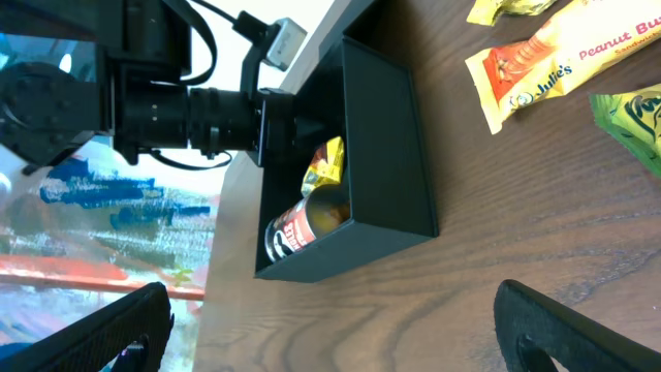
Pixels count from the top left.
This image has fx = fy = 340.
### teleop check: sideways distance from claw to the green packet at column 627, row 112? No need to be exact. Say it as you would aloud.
Thirteen centimetres right

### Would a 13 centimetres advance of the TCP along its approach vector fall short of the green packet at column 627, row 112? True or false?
False

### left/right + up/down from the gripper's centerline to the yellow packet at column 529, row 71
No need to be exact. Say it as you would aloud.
Twelve centimetres right and five centimetres up

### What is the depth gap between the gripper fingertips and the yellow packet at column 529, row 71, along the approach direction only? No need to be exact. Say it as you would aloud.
Fourteen centimetres

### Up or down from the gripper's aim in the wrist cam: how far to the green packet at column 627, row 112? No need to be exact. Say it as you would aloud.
Four centimetres up

